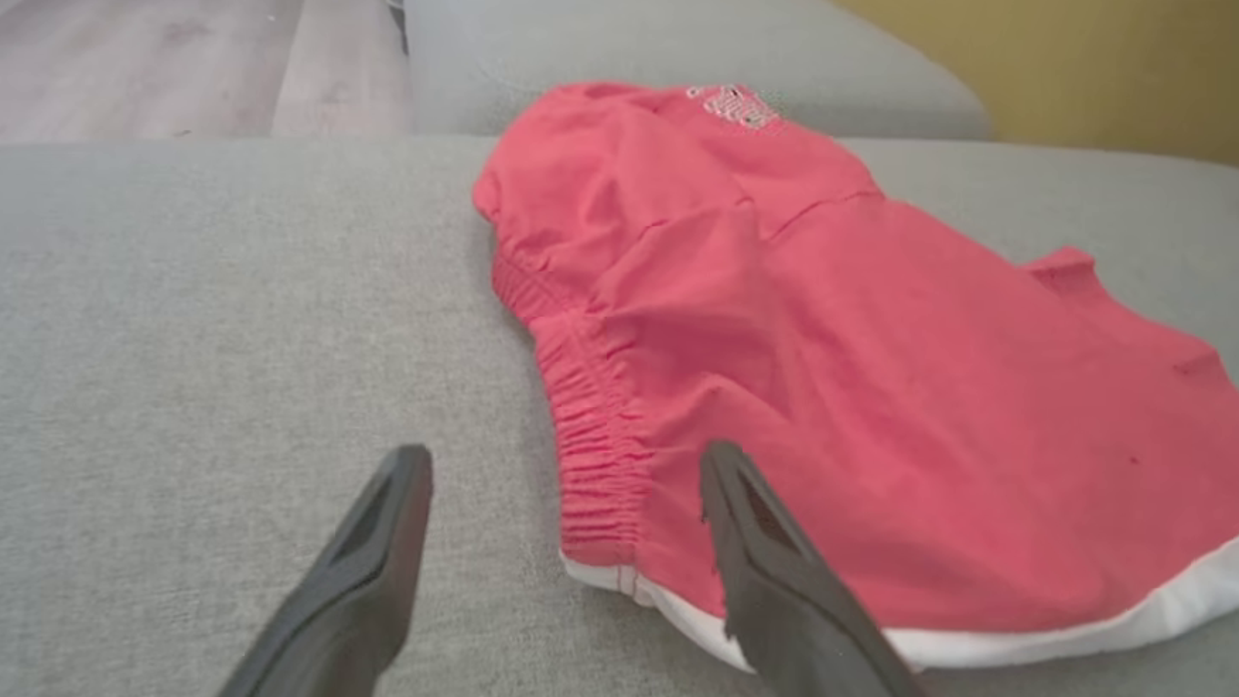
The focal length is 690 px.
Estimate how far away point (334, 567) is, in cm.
8.1
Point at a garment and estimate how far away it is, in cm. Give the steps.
Pixel: (873, 386)
Endpoints: (494, 257), (1223, 613)
Apparent size = √((1223 − 494)² + (613 − 257)²) = 811 px
True size ≈ 24.0 cm
Distance = focal length × true size ÷ apparent size = 690 × 24.0 ÷ 811 = 20.4 cm
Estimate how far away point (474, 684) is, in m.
0.16
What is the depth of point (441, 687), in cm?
15.5
